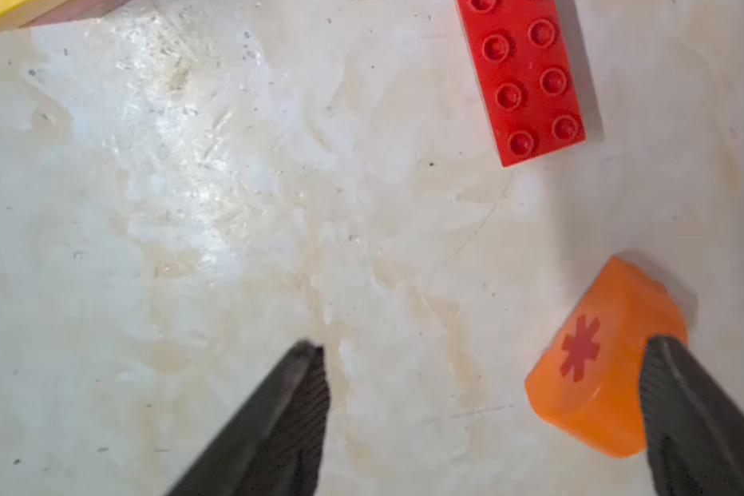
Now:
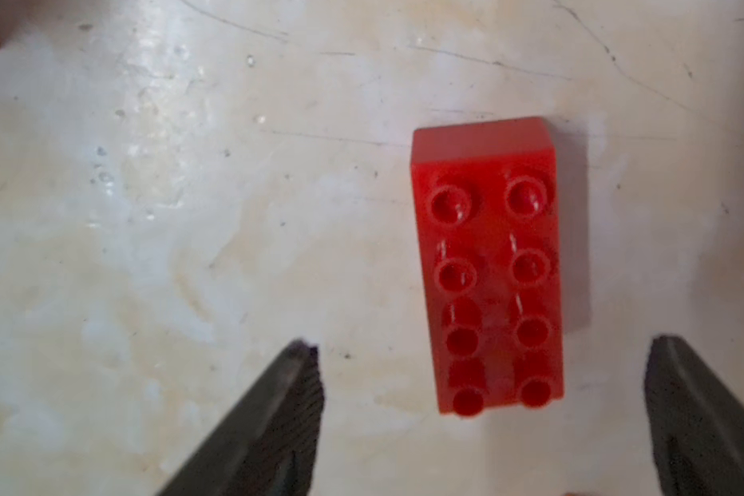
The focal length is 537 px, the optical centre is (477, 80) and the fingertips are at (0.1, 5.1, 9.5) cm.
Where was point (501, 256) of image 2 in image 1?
[522, 28]
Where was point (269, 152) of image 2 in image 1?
[357, 15]
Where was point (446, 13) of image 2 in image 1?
out of view
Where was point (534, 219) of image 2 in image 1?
out of view
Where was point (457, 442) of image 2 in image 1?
[522, 222]
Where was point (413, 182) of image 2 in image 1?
out of view
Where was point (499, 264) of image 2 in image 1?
[522, 34]
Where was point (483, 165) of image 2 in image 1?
out of view
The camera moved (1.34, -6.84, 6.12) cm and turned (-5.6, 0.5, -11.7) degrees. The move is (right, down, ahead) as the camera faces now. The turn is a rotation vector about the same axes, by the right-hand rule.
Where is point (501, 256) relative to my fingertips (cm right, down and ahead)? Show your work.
Match in image 1: (522, 28)
Lens distortion: small
With the camera's turn undone = (522, 28) rotated by (5.6, -0.5, 11.7) degrees = (533, -15)
Shift in y = -15 - 256 = -271 px
Pixels from centre = -15 - 80 = -95 px
Depth = (focal length · move down - pixels from centre · move ahead) / shift = (537 · (-6.84) - (-95) · 6.12) / (-271) = (-3673.08 - (-581.4)) / (-271) = -3091.68 / (-271) = 11.4 cm
Right of the camera ≈ 0.5 cm
Down from the camera ≈ 3.5 cm
Offset = (right, down, depth) - fingertips = (0.5, 3.5, 11.4) - (0.1, 5.1, 9.5) = (0.4, -1.6, 1.9) cm
If I closed now, would that point be between the fingertips? no
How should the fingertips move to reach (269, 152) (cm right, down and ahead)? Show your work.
Match in image 1: (357, 15)
Lens distortion: small
With the camera's turn undone = (357, 15) rotated by (5.6, -0.5, 11.7) degrees = (371, -63)
Shift in y = -63 - 152 = -215 px
Pixels from centre = -63 - 80 = -143 px
Depth = (focal length · move down - pixels from centre · move ahead) / shift = (537 · (-6.84) - (-143) · 6.12) / (-215) = (-3673.08 - (-875.16)) / (-215) = -2797.92 / (-215) = 13.0 cm
Right of the camera = (x - centre x) · depth / focal length = (269 - 477) · 13.0 / 537 = -5.0 cm
Down from the camera = (y - centre y) · depth / focal length = (152 - 80) · 13.0 / 537 = 1.7 cm
Offset = (right, down, depth) - fingertips = (-5.0, 1.7, 13.0) - (0.1, 5.1, 9.5) = (-5.1, -3.4, 3.5) cm
If I closed now, would that point be between the fingertips? no
